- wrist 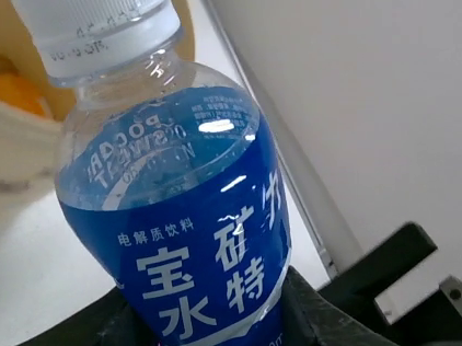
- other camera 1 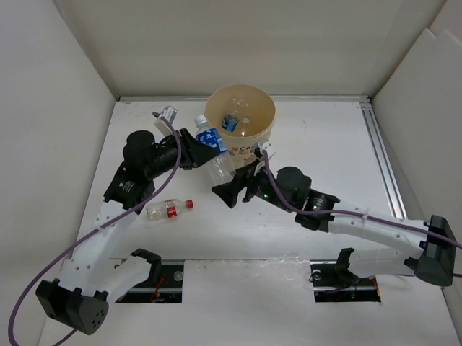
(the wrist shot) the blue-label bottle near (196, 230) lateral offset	left 0.003 m
